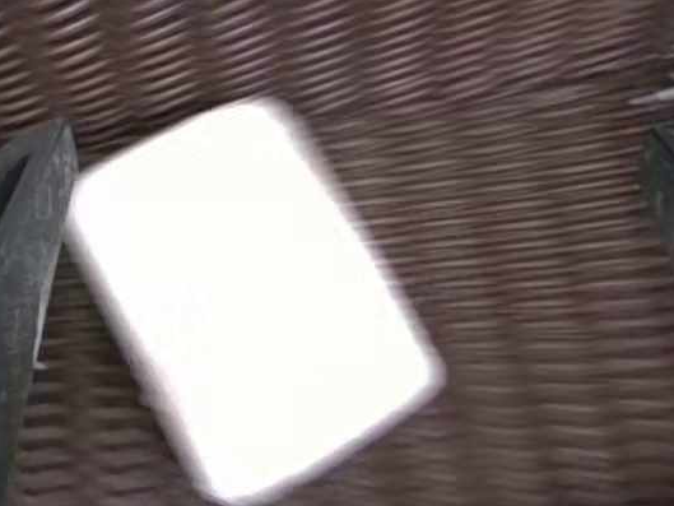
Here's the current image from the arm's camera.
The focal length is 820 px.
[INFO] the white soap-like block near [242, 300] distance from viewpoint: 19.9cm
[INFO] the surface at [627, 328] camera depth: 24.3cm
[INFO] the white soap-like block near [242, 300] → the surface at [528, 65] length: 10.7cm
